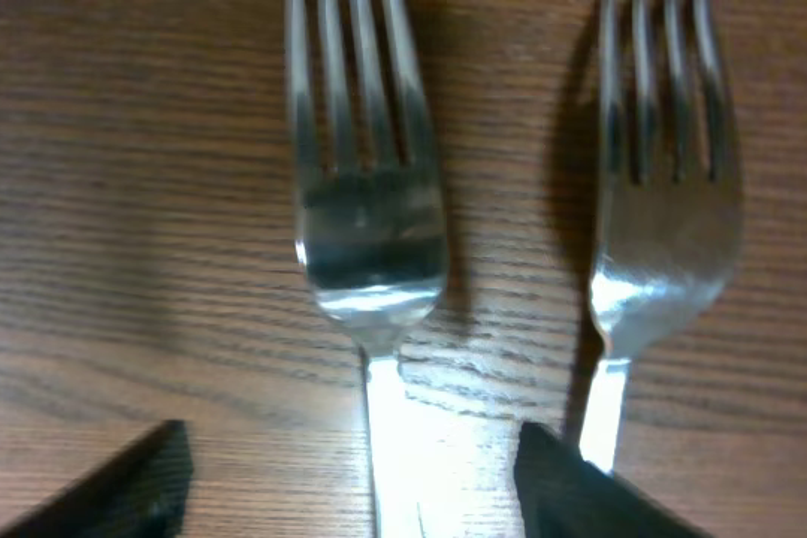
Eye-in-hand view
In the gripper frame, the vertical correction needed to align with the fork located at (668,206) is 0.044 metres up.
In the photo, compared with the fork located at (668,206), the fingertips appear lower.
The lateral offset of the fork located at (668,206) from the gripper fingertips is 0.061 metres right.
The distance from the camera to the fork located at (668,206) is 0.091 metres.
